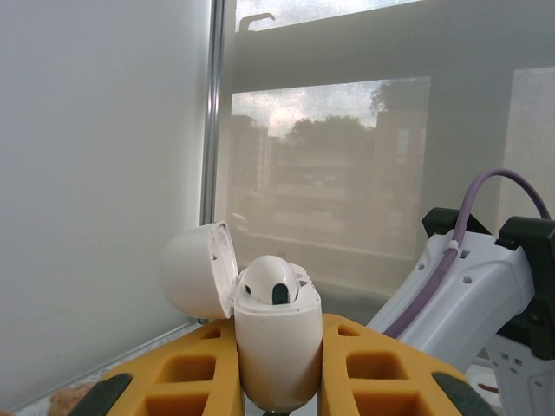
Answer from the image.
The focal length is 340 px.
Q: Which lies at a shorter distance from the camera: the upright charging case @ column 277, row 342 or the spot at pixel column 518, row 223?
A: The upright charging case @ column 277, row 342 is in front.
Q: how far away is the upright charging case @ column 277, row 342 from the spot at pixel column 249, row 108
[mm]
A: Approximately 971 mm.
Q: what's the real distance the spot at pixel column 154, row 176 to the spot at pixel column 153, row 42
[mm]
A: It's about 323 mm.
